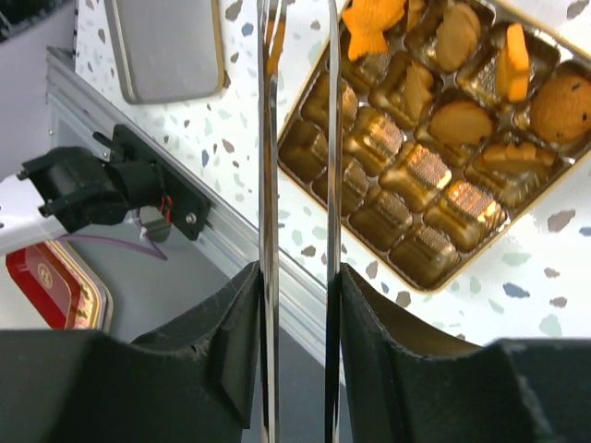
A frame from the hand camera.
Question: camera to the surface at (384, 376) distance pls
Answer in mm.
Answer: approximately 62 mm

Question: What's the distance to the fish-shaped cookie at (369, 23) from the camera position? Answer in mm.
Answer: approximately 256 mm

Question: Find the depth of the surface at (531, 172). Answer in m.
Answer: approximately 0.245 m

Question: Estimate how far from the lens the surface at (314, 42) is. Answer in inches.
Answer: approximately 13.1 in

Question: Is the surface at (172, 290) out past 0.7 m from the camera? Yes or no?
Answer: no

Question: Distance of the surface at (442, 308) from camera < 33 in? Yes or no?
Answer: yes

